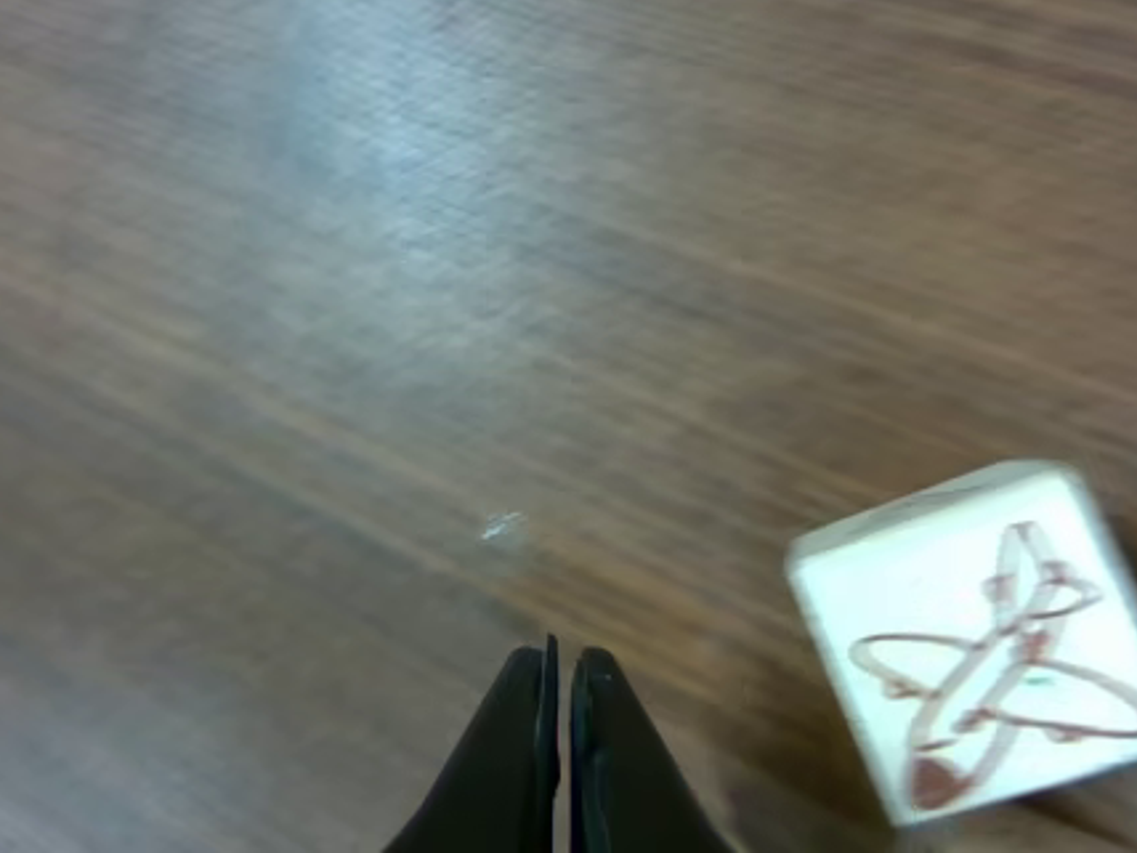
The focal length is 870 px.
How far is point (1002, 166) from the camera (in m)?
0.117
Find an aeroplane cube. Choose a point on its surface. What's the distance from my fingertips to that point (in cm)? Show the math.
Where the fingertips would meet: pixel (561, 688), depth ≈ 9.5 cm
Aeroplane cube: pixel (1000, 663), depth ≈ 8.7 cm
Forward = object depth − fingertip depth = 8.7 − 9.5 = -0.8 cm
Right of the fingertips ≈ 4.5 cm
Down from the fingertips ≈ -0.5 cm
Distance = √(forward² + right² + down²) = √((-0.8)² + 4.5² + (-0.5)²) = 4.6 cm
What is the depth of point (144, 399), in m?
0.157
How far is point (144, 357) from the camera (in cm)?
15.7
